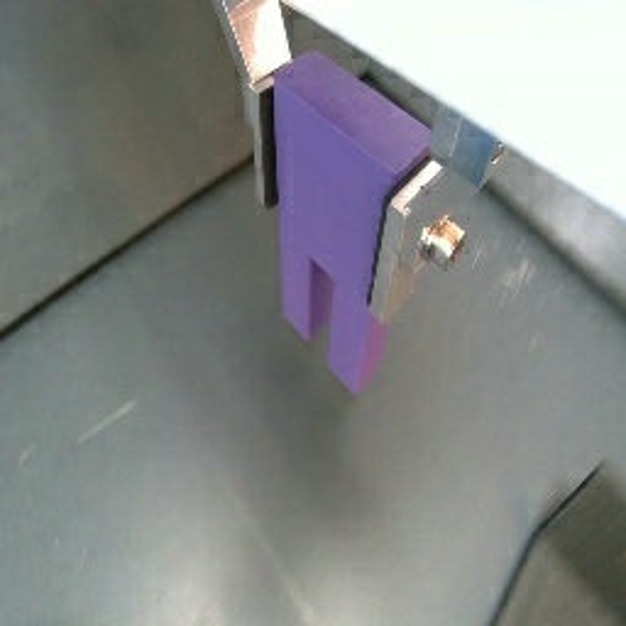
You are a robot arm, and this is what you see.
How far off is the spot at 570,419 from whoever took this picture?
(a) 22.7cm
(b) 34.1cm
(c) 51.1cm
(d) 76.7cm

a

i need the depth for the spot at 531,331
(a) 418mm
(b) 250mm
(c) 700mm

b

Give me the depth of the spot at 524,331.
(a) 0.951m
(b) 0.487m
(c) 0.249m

c

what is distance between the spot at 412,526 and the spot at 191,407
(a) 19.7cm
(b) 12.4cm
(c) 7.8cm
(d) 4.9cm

b

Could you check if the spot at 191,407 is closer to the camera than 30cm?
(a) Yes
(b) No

a

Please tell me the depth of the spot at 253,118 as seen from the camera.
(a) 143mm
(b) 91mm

a

